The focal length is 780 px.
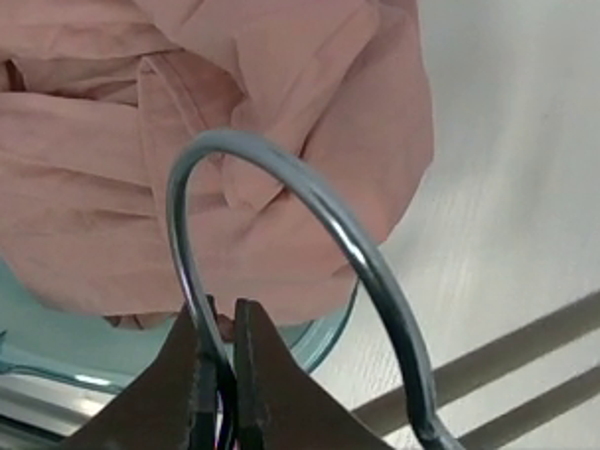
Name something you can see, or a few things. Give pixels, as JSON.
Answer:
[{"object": "thin metal hanger", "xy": [368, 265]}]

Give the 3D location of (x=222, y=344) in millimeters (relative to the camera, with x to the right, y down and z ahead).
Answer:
(-12, 19, 121)

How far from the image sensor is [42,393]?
1.557ft

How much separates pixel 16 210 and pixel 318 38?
0.184 meters

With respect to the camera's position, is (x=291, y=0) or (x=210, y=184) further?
(x=210, y=184)

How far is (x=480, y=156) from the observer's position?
1.438 feet

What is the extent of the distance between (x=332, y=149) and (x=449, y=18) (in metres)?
0.188

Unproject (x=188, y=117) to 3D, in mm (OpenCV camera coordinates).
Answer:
(-45, -43, 306)

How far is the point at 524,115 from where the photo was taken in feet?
1.426

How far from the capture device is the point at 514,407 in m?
0.448

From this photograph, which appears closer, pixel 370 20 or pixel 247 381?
pixel 247 381

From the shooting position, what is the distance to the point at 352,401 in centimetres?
45.6

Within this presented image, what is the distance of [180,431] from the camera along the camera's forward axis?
8.5cm

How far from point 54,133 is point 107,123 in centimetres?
2.9

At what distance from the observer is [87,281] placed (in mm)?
386

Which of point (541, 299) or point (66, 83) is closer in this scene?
point (66, 83)

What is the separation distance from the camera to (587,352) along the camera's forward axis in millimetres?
443

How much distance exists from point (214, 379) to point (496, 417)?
14.88 inches
